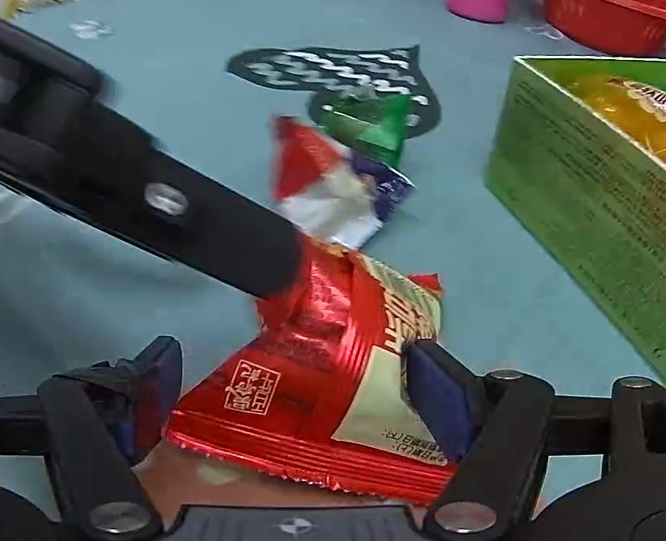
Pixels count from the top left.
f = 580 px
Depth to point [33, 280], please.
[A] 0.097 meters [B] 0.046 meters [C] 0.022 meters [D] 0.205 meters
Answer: [D]
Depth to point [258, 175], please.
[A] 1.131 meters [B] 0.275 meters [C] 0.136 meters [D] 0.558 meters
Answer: [B]
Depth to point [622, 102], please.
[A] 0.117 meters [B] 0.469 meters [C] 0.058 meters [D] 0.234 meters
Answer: [D]
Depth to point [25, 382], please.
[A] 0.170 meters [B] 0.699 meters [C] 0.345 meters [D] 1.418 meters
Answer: [A]
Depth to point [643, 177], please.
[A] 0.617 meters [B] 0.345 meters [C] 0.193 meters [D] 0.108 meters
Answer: [C]
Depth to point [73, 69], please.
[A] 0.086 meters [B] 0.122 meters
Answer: [A]
